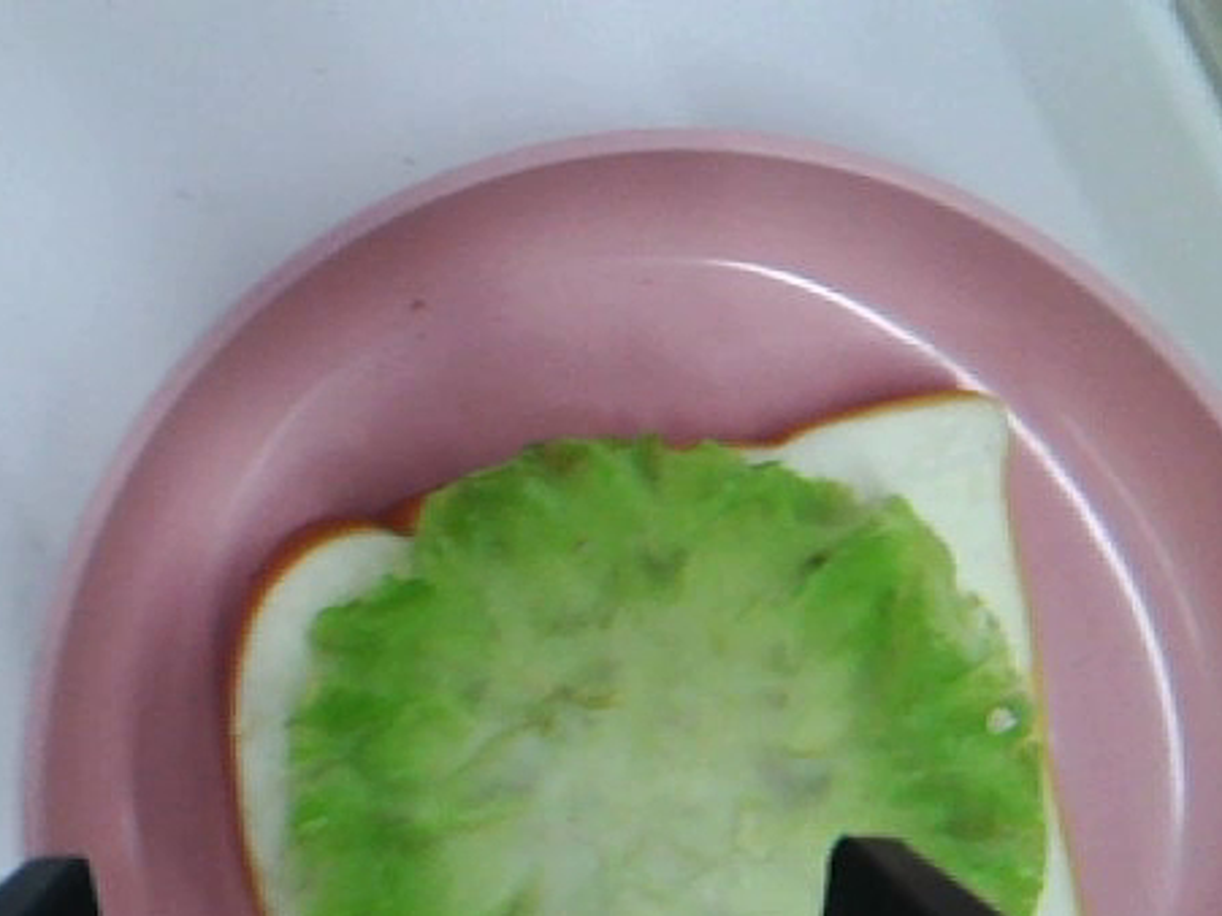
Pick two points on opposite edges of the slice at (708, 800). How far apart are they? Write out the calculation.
Physical span ≈ 12.2 cm
Opposite edges: (254, 864), (1040, 754)
Span in pixels = √((1040 - 254)² + (864 - 754)²) = 794 px
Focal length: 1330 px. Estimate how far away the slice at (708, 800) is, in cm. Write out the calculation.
Depth = focal length · physical span / span in pixels = 1330 · 12.2 / 794 = 20.4 cm
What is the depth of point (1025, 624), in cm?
21.5
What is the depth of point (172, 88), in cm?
22.8
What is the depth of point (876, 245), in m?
0.217
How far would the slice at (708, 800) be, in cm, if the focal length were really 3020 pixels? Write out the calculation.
Depth = focal length · physical span / span in pixels = 3020 · 12.2 / 794 = 46.4 cm
